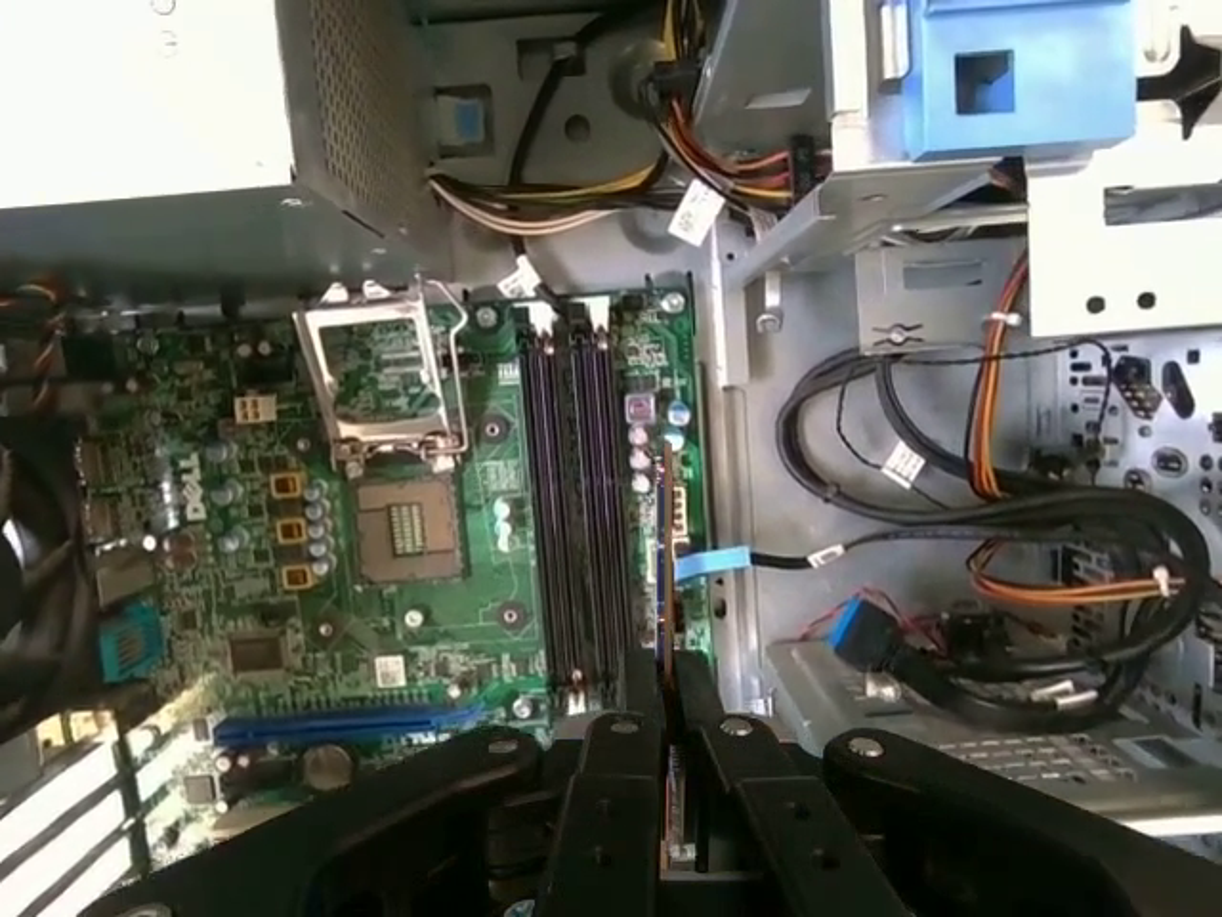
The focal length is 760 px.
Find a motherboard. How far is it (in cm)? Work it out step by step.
Position in the image: (367, 600)
Endpoints: (154, 592), (705, 521)
Size in the image = √((705 − 154)² + (592 − 521)²) = 556 px
Real size ≈ 22.4 cm
Depth = focal length × real size / size in the image = 760 × 22.4 / 556 = 30.6 cm
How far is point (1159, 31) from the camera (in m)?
0.144
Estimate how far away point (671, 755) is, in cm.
13.5
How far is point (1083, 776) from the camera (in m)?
0.199
